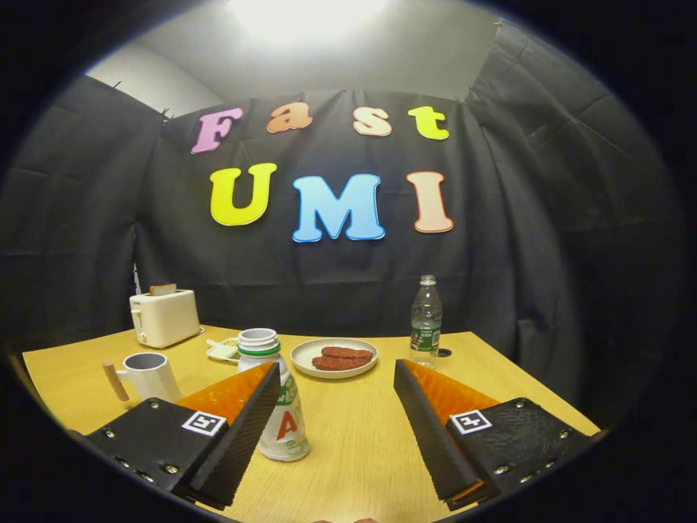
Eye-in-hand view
**Find the distance between the small white dish located at (x=223, y=351) and the camera. I need it in millimetres. Number only.**
487

**Depth reading at the wooden table located at (x=363, y=437)? I need it in millimetres. Number only.**
228

**How much extra depth does point (x=528, y=199) have over the cream toaster located at (x=163, y=318)? I need it in millimetres. Number only.**
243

**What's the front-to-back distance from the white plate located at (x=335, y=358) to point (x=337, y=147), relative to the camera? I need it in millimetres. Number only.**
364

**So how far is the cream toaster located at (x=163, y=318) from the white plate located at (x=335, y=358)? I need it in millimetres. Number only.**
495

